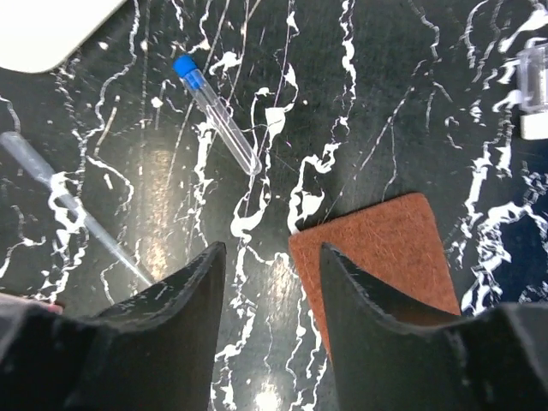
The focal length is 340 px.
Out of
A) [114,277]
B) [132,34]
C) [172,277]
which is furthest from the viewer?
[114,277]

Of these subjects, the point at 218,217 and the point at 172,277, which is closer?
the point at 172,277

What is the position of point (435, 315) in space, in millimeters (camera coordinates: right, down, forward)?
(33, 22, 70)

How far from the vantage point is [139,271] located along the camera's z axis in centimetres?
24.6

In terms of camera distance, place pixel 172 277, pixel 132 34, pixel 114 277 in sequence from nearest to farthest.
pixel 172 277 < pixel 132 34 < pixel 114 277

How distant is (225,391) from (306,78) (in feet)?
0.798

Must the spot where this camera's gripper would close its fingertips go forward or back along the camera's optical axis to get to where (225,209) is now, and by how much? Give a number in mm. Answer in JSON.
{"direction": "forward", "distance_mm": 87}

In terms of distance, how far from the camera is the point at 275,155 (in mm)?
229

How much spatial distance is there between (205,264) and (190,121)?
0.140 metres

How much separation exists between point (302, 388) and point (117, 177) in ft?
0.696

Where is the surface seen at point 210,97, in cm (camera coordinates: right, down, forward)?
(-4.4, -7.4, 22.1)

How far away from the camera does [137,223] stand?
0.784ft

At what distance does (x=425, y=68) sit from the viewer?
0.217m

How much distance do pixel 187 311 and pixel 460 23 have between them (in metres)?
0.238

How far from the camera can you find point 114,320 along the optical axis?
0.222ft

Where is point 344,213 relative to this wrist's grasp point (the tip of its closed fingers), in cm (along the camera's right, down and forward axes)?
(4.9, -1.6, 8.7)

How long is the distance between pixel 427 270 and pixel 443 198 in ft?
0.169

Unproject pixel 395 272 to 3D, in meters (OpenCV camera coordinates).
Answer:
(0.082, 0.044, 0.234)

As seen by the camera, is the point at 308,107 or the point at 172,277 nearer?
the point at 172,277

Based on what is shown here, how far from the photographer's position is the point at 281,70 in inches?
8.61

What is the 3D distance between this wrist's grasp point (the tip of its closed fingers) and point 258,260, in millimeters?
97

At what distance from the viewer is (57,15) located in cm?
20.4

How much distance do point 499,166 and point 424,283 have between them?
0.096 meters

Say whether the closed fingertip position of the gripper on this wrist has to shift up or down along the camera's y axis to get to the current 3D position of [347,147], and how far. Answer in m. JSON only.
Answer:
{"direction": "up", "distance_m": 0.061}

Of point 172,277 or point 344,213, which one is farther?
point 344,213

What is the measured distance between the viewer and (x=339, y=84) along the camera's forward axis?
22.0 cm

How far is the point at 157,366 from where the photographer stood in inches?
2.47
